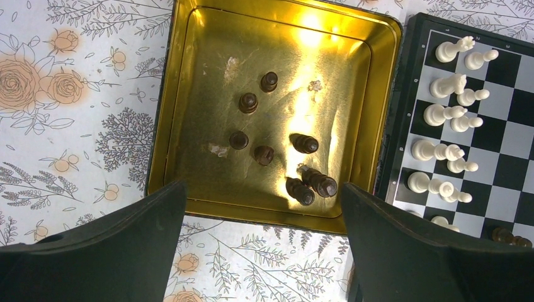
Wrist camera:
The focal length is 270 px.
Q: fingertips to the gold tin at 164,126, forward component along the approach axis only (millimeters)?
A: 61 millimeters.
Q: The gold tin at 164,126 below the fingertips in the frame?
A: No.
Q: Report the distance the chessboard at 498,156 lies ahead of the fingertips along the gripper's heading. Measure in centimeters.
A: 8 centimeters.
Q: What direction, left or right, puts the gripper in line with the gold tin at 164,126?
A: Left.
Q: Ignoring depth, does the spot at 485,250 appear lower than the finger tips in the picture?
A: Yes.
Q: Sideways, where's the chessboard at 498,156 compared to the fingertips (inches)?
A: Right by 9 inches.
